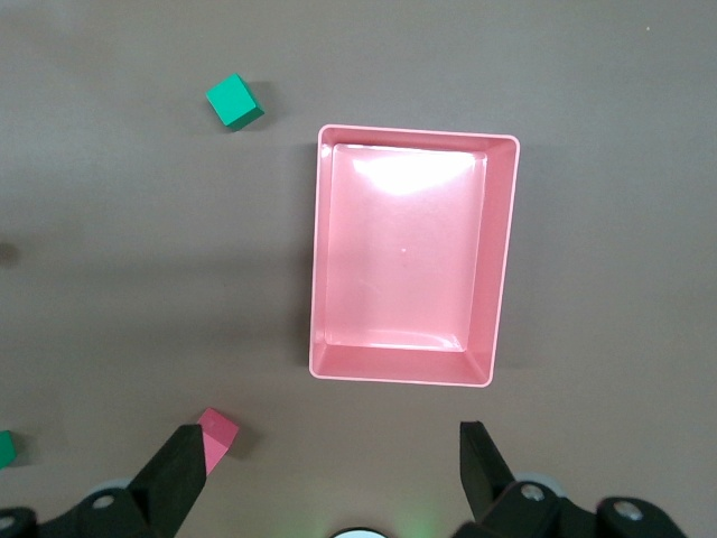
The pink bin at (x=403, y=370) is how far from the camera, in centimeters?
59.8 cm
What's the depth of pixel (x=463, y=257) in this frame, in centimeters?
63.7 cm
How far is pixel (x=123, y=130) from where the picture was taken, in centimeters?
61.1 cm
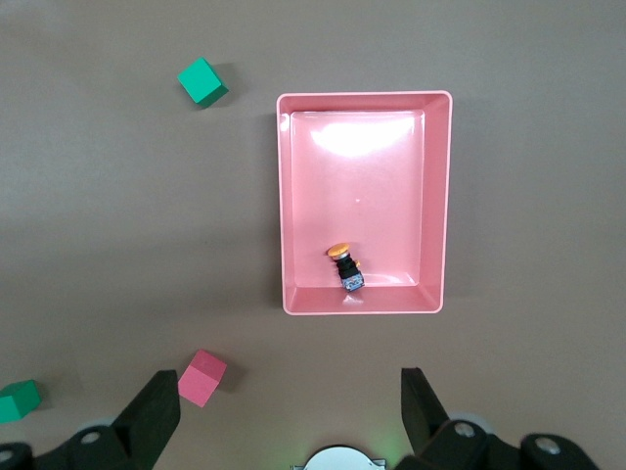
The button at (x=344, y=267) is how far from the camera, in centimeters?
63.7 cm
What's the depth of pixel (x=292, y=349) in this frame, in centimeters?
69.9 cm
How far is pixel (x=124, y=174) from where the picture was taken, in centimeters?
64.1 cm
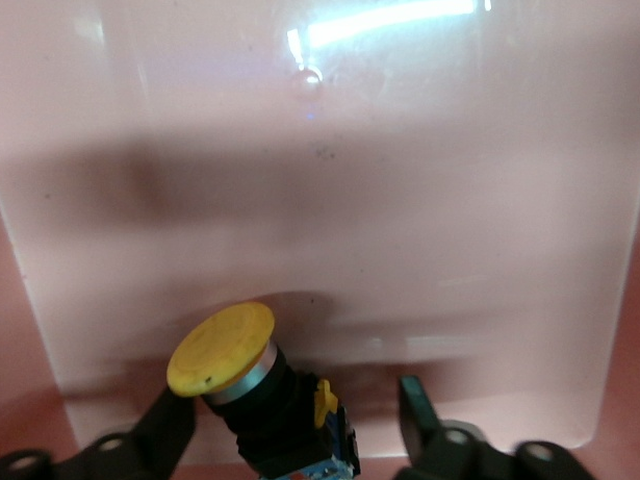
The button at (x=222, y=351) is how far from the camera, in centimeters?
12.6 cm
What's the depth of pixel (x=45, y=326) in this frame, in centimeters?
15.5 cm
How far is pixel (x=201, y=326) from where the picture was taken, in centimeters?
14.2 cm
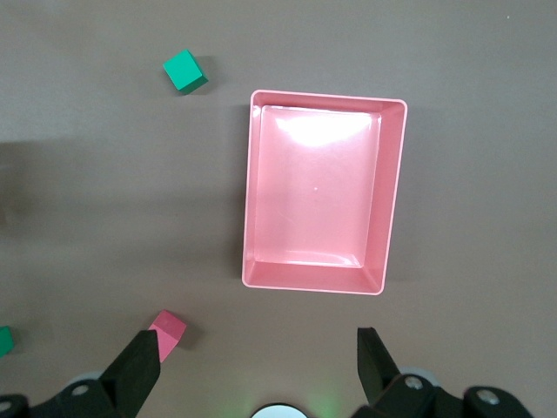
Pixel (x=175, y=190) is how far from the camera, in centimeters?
64.3 cm
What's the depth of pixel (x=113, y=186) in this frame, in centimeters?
64.3 cm
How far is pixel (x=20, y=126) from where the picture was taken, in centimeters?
62.2 cm
